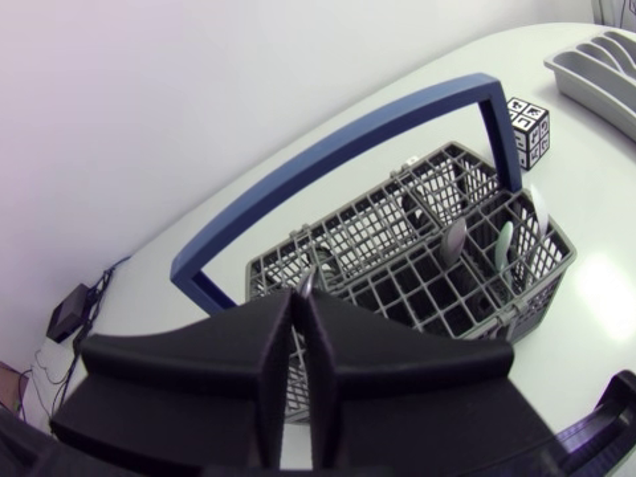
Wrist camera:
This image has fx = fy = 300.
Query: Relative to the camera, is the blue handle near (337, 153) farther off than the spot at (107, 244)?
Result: No.
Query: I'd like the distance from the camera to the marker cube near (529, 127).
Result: The camera is 0.267 meters from the marker cube near (529, 127).
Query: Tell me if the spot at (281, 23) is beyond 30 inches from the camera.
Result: No.
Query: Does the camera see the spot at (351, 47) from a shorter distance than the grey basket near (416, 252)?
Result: No.
